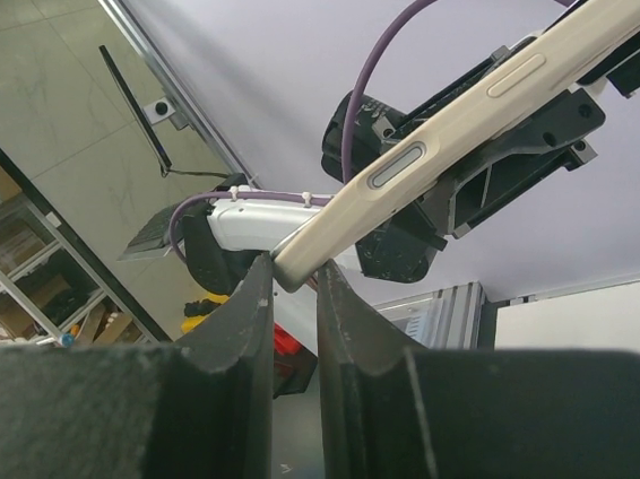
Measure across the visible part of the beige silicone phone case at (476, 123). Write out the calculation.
Physical size: about 1.5 cm
Edges: (458, 98), (487, 138)
Size in pixels = sqrt((487 - 458)^2 + (138 - 98)^2) = 49 px
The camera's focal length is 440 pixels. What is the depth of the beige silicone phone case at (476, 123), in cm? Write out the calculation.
Depth = focal length * physical size / size in pixels = 440 * 1.5 / 49 = 13.5 cm
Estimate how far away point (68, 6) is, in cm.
273.0
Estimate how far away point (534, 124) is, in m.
0.205
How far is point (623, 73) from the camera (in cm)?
23.7
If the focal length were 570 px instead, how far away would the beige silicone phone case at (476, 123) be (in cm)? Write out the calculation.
Depth = focal length * physical size / size in pixels = 570 * 1.5 / 49 = 17.4 cm
